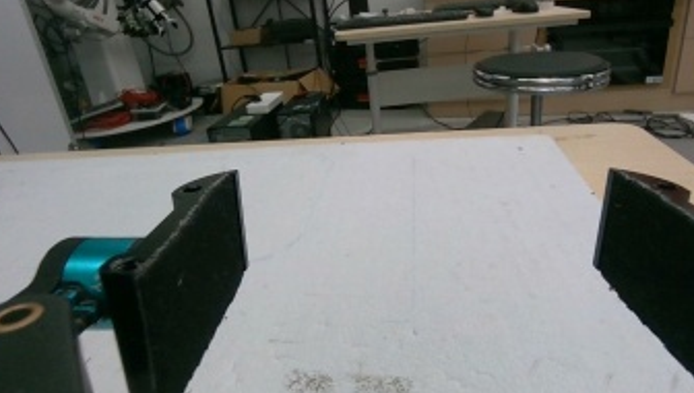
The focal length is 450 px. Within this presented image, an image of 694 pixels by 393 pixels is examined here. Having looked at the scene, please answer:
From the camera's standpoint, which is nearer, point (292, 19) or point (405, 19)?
point (405, 19)

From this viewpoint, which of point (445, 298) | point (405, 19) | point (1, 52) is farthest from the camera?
point (1, 52)

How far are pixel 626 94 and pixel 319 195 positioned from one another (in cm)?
252.5

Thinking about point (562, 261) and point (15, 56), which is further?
point (15, 56)

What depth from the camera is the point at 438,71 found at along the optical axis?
1843mm

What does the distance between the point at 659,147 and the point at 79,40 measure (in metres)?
3.074

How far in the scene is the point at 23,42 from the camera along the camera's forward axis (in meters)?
2.076

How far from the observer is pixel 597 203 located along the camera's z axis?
0.926 ft

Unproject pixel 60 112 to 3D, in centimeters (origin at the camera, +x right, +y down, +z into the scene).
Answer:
(-140.8, -41.5, 227.6)

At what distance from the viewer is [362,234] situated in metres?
0.285

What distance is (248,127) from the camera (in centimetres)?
162.2

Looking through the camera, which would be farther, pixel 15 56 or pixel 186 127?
pixel 186 127

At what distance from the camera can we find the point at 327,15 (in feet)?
10.035

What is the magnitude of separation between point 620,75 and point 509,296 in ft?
8.520

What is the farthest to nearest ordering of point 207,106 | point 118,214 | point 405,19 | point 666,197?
point 207,106, point 405,19, point 118,214, point 666,197

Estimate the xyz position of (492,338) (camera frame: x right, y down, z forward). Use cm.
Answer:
(6.3, 6.1, 19.4)

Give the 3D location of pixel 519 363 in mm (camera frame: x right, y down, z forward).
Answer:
(70, 67, 181)

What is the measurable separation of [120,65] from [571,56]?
2698 mm

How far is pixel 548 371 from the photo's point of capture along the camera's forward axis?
0.175 m

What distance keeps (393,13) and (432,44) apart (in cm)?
67.7

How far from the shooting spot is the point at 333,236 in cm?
28.6

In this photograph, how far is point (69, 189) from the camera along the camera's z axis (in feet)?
1.354

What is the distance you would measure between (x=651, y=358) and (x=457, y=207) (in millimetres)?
148
